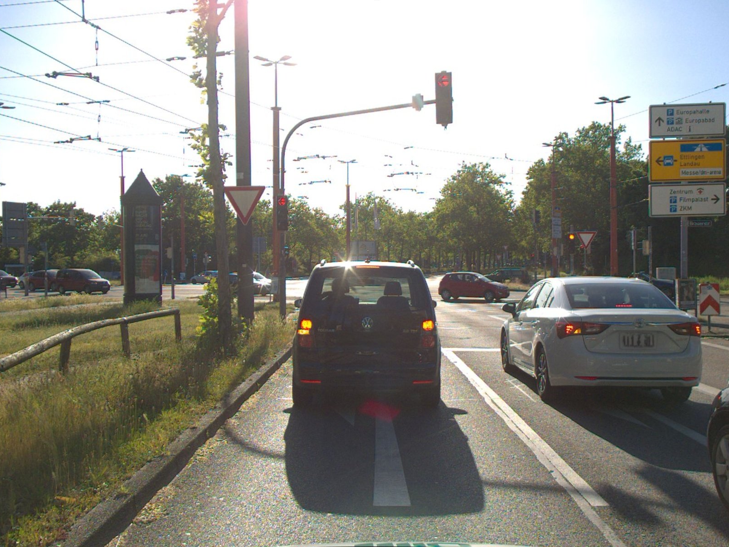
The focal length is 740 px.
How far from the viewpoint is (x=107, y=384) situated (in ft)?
26.6

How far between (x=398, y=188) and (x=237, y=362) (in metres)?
26.4

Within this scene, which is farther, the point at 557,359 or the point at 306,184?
the point at 306,184

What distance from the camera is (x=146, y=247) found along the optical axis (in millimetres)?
29958

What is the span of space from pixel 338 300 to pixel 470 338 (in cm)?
826

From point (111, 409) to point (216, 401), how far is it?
1.18m

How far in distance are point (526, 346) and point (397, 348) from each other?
9.47 ft

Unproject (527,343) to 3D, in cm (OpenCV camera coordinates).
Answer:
(227, 93, 1021)

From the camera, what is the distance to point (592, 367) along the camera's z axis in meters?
8.10

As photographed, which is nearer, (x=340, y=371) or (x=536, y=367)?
(x=340, y=371)

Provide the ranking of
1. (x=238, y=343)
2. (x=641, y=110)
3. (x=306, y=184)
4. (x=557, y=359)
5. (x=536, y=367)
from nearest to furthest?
(x=557, y=359) → (x=536, y=367) → (x=238, y=343) → (x=641, y=110) → (x=306, y=184)

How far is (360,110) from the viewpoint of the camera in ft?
57.7

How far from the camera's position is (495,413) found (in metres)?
8.03

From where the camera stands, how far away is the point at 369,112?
17562mm

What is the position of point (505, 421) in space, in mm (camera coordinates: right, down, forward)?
(1471, 1470, 7655)

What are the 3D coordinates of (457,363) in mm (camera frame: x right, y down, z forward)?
(1586, 1464, 12512)

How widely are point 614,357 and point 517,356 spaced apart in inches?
122

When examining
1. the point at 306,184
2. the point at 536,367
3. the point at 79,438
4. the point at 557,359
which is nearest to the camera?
the point at 79,438

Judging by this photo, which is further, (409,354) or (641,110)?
(641,110)

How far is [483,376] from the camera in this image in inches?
429

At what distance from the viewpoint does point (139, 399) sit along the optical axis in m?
7.36

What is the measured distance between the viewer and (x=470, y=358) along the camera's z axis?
13000 millimetres

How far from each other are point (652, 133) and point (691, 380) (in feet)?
52.5
